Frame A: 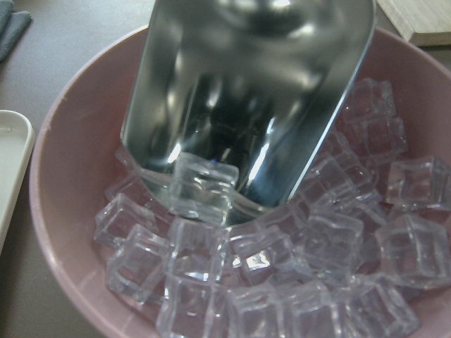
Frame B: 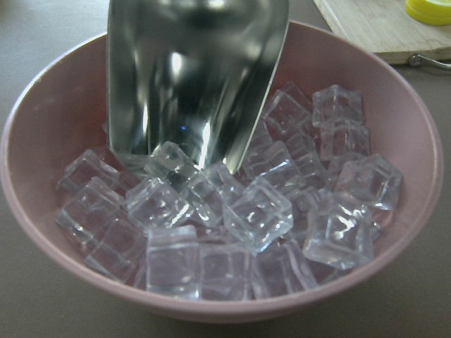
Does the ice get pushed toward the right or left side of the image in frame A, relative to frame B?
left
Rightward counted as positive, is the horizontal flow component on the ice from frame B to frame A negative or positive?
negative
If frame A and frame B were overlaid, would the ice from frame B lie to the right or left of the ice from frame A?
right
